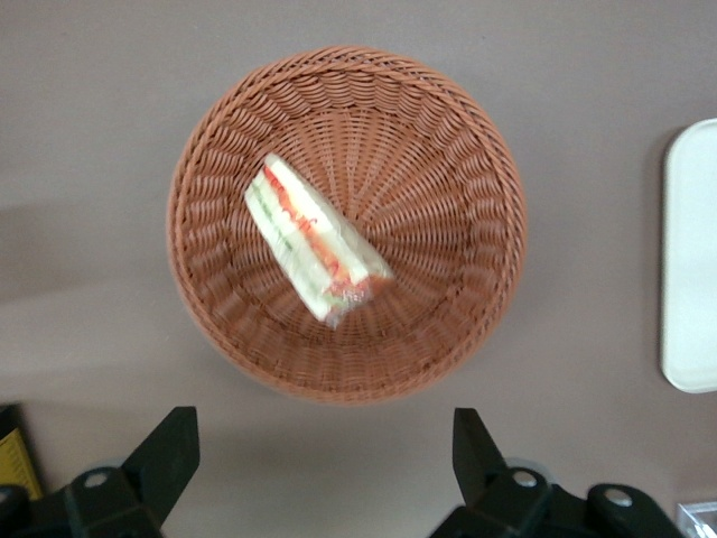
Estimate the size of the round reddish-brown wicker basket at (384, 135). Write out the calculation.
Actual span: about 28.6 cm
Edge pixels: (221, 99), (473, 351)
Span in the image = sqrt((473 - 221)^2 + (351 - 99)^2) = 356 px
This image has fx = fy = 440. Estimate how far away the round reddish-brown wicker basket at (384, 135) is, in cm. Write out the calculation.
Depth = focal length * actual span / span in the image = 440 * 28.6 / 356 = 35.3 cm
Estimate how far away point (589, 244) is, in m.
0.413
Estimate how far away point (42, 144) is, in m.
0.386
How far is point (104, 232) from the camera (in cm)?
40.6
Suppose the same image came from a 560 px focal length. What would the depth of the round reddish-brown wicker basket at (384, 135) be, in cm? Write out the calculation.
Depth = focal length * actual span / span in the image = 560 * 28.6 / 356 = 45.0 cm
